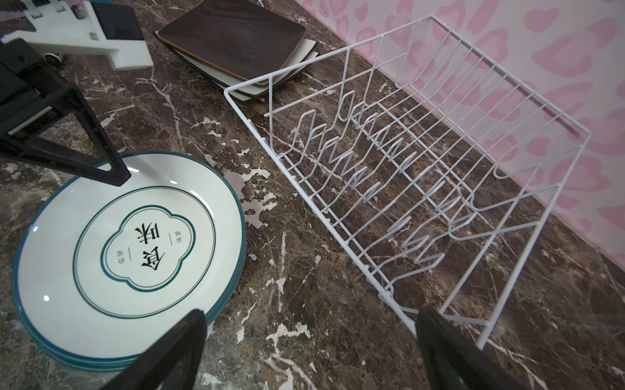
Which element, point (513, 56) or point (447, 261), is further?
point (513, 56)

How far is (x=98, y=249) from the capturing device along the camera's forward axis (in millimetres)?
229

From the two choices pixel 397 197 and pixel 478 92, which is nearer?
pixel 397 197

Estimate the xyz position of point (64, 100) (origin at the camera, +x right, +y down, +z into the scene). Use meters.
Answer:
(-0.174, -0.063, 0.154)

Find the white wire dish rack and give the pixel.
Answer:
(405, 169)

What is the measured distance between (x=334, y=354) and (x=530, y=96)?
51.1 cm

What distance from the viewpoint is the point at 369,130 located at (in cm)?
41.1

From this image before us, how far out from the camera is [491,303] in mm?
317

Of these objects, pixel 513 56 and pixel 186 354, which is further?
pixel 513 56

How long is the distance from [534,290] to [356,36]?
602mm

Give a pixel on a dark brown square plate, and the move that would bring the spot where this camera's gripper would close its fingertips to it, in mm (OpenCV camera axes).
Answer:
(233,36), offset (-140, -322, 304)

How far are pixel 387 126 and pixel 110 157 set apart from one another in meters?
0.386

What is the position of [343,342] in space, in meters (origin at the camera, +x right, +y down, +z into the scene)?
(0.039, 0.164, 0.260)

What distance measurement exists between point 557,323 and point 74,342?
1.933ft

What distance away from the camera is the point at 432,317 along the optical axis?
0.263ft

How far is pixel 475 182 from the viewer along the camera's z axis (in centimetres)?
41.7

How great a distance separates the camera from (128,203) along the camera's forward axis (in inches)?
9.91

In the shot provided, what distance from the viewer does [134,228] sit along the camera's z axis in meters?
0.247

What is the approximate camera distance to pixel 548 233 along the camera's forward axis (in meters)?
0.396
